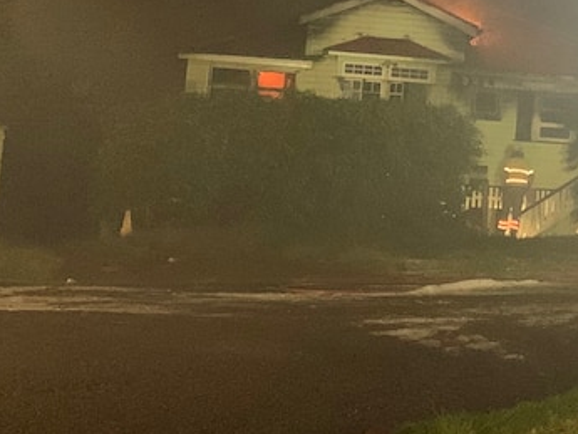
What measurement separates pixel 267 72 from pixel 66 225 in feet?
22.4

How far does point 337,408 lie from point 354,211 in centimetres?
1232

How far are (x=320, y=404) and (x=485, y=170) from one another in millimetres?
17583

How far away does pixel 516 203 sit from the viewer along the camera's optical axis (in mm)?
24490

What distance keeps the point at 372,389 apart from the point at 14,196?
16.1 metres

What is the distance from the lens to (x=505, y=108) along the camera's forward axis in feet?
91.1

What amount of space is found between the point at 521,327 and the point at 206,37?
18.5 meters

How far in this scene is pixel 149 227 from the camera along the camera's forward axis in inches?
829

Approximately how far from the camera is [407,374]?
31.0 feet

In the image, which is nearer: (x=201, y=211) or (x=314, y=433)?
(x=314, y=433)

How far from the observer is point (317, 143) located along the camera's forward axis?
20.6 meters

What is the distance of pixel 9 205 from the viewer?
23.8 m

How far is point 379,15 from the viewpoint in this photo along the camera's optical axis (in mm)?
28057

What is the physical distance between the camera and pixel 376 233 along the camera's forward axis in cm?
2061

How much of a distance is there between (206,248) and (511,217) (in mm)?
7686

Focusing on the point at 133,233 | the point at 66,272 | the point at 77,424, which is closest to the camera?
the point at 77,424

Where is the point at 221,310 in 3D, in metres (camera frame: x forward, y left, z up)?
(12.80, 0.67, -0.94)

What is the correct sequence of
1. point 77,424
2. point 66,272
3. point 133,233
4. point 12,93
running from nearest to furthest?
point 77,424 → point 66,272 → point 133,233 → point 12,93

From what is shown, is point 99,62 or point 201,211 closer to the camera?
point 201,211

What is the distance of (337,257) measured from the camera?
18.9 metres

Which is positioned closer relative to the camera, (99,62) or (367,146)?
(367,146)

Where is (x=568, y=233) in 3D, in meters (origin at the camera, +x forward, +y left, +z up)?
(25.03, -5.68, -0.35)

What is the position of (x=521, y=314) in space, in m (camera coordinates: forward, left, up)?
(12.94, -2.43, -1.02)
